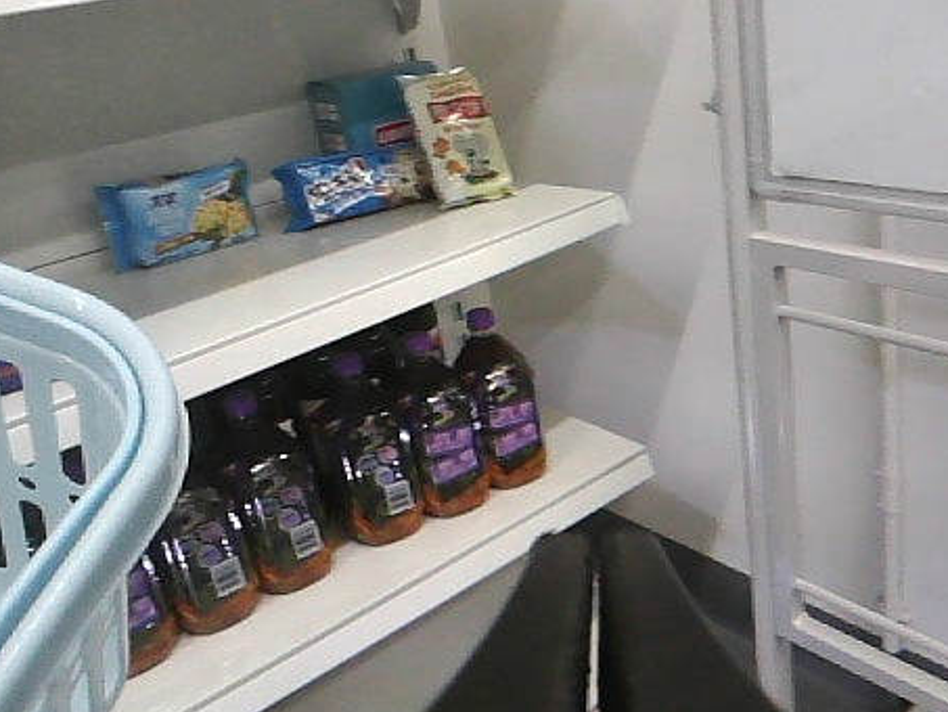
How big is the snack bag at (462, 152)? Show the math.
True size ≈ 14.4 cm
Edge pixels: (438, 75), (478, 200)
Size in pixels = √((478 − 438)² + (200 − 75)²) = 131 px
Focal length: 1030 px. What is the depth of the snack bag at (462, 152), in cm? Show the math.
Distance = focal length × true size / size in pixels = 1030 × 14.4 / 131 = 113.2 cm
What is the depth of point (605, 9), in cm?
119.7
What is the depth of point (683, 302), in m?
1.275
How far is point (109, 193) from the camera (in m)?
1.049
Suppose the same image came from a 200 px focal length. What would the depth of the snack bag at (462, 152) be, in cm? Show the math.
Distance = focal length × true size / size in pixels = 200 × 14.4 / 131 = 22.0 cm
